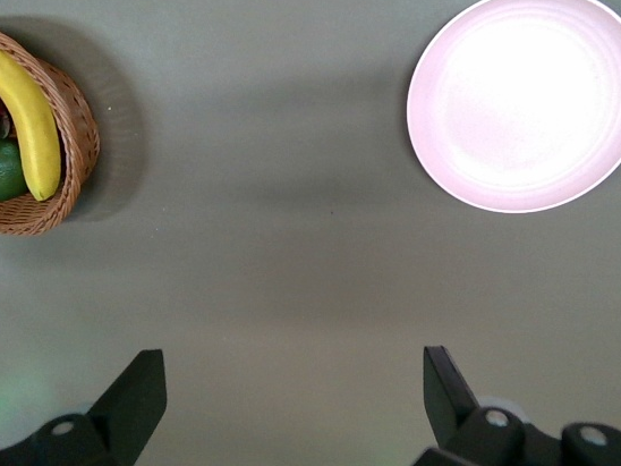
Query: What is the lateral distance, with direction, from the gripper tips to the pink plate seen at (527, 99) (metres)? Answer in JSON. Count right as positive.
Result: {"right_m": 0.198}
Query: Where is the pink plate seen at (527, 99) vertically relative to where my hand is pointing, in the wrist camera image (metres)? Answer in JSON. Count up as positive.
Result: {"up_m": 0.120}
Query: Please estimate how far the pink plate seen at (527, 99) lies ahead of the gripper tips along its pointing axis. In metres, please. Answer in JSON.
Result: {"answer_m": 0.246}
